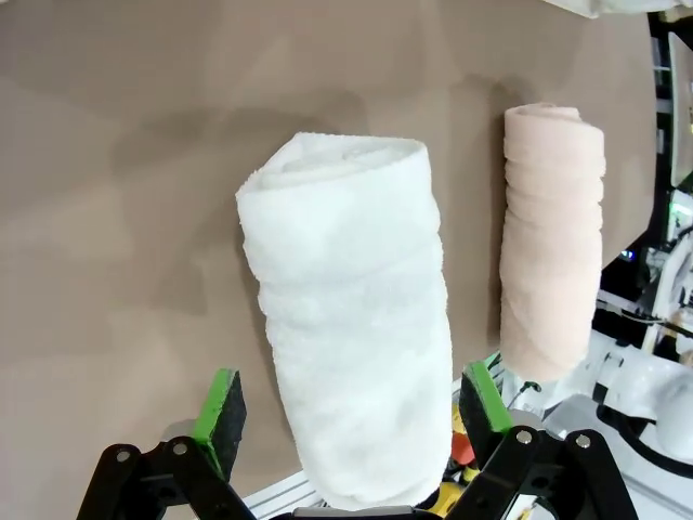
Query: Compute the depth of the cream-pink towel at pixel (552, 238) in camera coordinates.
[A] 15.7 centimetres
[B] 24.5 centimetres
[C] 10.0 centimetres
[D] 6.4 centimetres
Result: B
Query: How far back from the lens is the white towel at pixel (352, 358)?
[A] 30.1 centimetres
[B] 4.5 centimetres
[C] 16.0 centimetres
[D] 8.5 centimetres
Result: C
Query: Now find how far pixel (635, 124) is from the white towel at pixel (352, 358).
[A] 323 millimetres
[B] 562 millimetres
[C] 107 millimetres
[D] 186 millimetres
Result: B
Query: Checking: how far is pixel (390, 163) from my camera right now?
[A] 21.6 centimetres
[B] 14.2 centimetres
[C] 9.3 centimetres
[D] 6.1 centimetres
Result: B
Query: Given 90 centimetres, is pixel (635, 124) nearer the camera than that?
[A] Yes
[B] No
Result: A
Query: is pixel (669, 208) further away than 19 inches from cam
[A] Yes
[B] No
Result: A
